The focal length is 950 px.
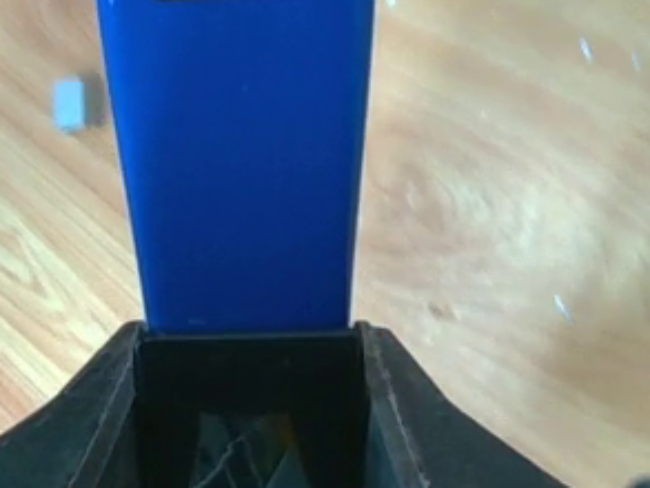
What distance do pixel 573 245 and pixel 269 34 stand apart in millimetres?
122

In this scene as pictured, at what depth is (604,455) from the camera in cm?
20.3

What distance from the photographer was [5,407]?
0.967ft

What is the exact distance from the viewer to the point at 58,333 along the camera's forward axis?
283 millimetres

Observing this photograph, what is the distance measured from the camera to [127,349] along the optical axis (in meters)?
0.13

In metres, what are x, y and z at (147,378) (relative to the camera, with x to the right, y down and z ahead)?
(-0.023, 0.017, 0.119)

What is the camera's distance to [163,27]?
0.10 m

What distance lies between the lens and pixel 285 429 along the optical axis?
0.13 metres

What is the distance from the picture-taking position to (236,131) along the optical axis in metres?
0.11

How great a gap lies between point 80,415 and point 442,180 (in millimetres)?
135

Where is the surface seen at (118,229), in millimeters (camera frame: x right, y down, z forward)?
(-60, -4, 271)

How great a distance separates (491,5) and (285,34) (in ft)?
0.41

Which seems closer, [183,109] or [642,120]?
[183,109]

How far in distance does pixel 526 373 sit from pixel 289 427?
0.10 meters

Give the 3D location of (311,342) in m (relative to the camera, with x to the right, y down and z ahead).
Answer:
(-0.002, 0.013, 0.124)

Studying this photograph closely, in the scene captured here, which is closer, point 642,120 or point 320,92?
point 320,92

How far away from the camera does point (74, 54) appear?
0.28m

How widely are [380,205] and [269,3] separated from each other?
0.434 feet

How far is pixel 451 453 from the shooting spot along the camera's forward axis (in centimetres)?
9.4

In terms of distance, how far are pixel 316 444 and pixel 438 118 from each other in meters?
0.11
